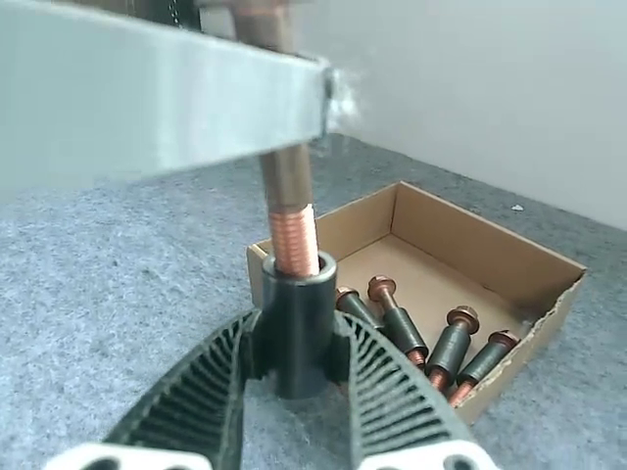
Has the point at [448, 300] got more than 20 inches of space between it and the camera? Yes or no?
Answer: No
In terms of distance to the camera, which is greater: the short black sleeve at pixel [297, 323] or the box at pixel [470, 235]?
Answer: The box sits farther back.
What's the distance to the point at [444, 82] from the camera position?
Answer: Around 47.1 centimeters.
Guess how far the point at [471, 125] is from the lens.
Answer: It's roughly 47.0 centimeters from the lens.
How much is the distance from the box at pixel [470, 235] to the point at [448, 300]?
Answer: They're about 5.1 centimeters apart.
